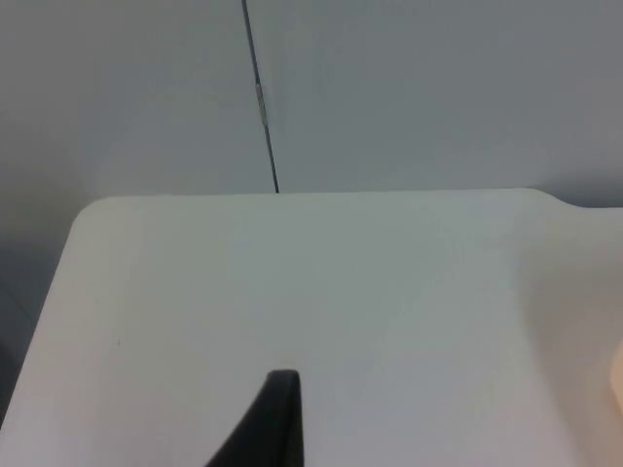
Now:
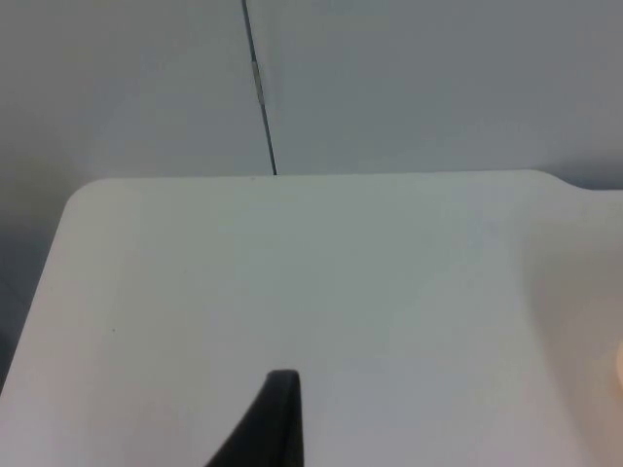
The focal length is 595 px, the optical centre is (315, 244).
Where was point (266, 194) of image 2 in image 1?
[268, 211]
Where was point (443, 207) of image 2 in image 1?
[443, 224]
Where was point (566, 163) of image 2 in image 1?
[563, 181]
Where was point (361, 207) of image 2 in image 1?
[362, 224]
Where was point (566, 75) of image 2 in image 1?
[561, 95]
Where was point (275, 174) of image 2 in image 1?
[278, 192]
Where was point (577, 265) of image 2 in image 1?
[575, 281]
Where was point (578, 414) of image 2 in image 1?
[577, 429]
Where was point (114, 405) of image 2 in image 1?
[118, 419]
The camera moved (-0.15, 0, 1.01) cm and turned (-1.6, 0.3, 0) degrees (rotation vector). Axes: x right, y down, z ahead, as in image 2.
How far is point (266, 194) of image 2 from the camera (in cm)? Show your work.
Match in image 1: (268, 211)
Lens distortion: small
With the camera's turn undone = (268, 211) rotated by (1.6, -0.3, 0) degrees = (265, 194)
Parallax in x = 265 − 266 = -1 px, too small to triangulate
Estimated depth ≈ 62.2 cm
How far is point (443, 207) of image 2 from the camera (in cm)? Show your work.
Match in image 1: (443, 224)
Lens distortion: small
With the camera's turn undone = (443, 224) rotated by (1.6, -0.3, 0) degrees = (440, 207)
Parallax in x = 440 − 443 = -3 px, too small to triangulate
Estimated depth ≈ 59.6 cm
